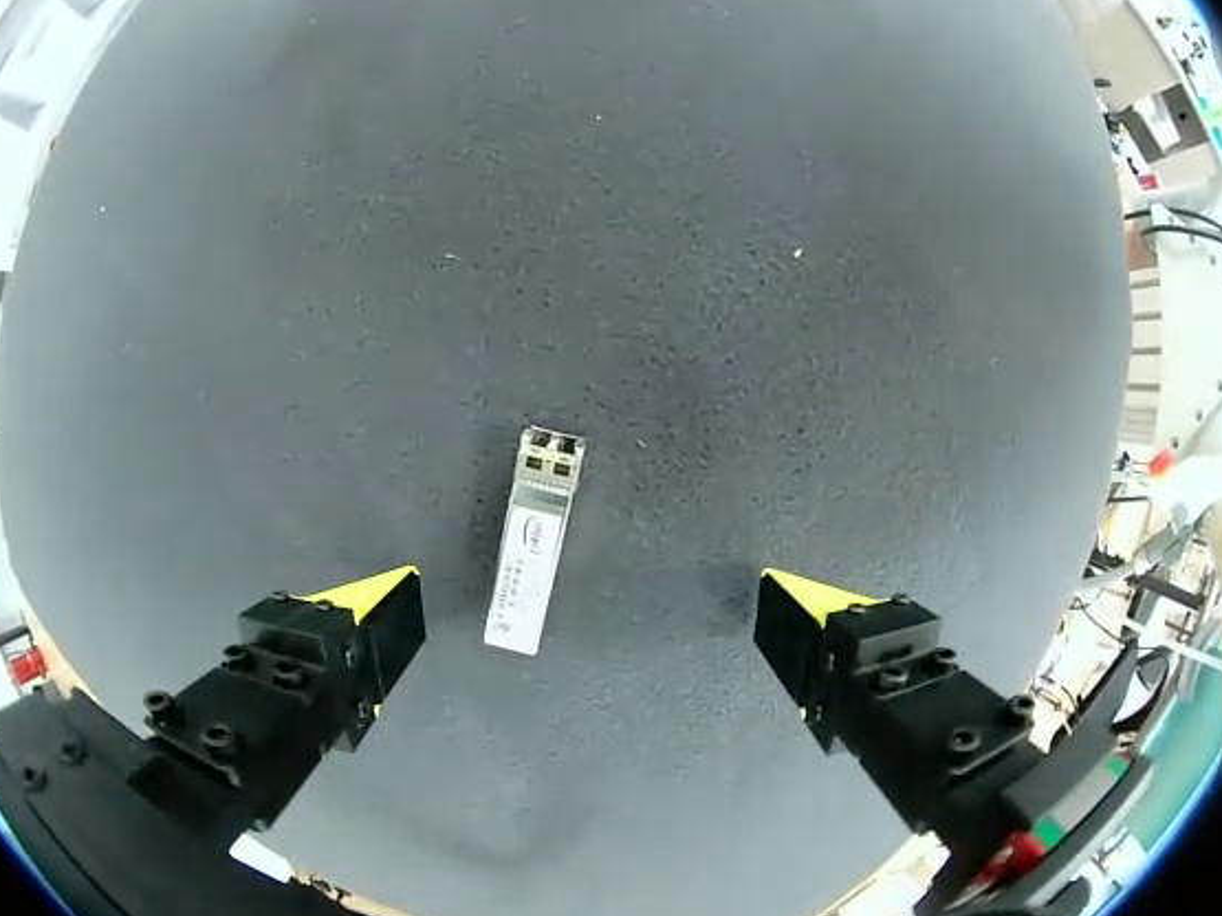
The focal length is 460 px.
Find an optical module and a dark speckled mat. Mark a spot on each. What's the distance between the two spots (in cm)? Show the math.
Optical module: pixel (531, 575), depth ≈ 10.4 cm
Dark speckled mat: pixel (569, 199), depth ≈ 10.8 cm
Gap across the image ≈ 9.2 cm
Depth gap = 10.8 − 10.4 = 0.4 cm
Distance = √(gap across the image² + depth gap²) = √(9.2² + 0.4²) = 9.2 cm
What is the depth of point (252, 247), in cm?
11.0
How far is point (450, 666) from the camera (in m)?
0.113
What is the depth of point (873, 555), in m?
0.109
